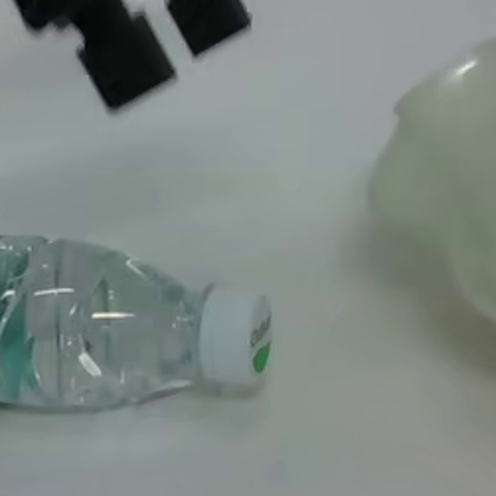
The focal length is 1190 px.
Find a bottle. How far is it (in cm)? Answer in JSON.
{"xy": [0, 319], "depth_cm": 40.4}
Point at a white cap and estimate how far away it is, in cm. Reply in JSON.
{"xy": [238, 315], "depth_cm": 39.1}
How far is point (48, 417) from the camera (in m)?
0.428
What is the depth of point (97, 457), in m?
0.406
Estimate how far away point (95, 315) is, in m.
0.401
